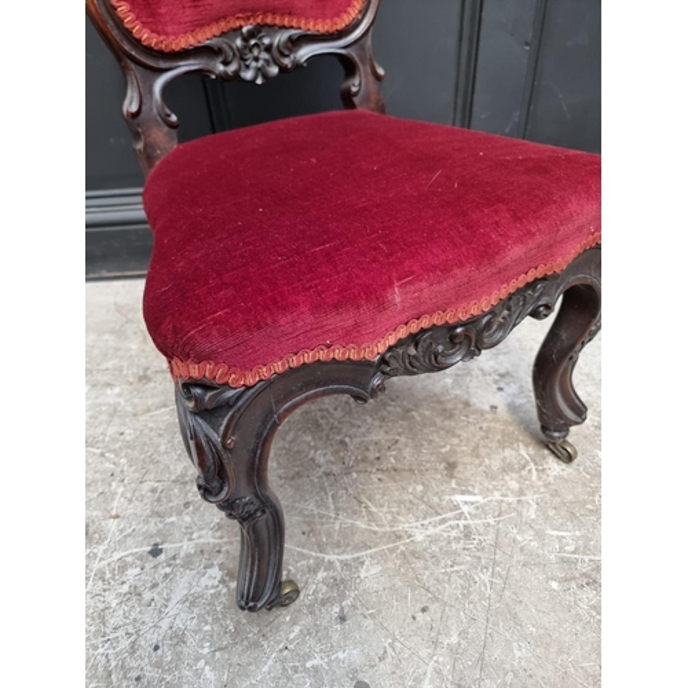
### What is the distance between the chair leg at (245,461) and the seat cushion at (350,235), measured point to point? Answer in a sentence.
The chair leg at (245,461) and the seat cushion at (350,235) sit about 10.1 inches from each other.

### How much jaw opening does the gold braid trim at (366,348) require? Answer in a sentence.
The real-world width of the gold braid trim at (366,348) is close to 0.6 inches.

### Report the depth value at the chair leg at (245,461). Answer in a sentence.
Relative to the camera, the chair leg at (245,461) sits at a depth of 29.6 inches.

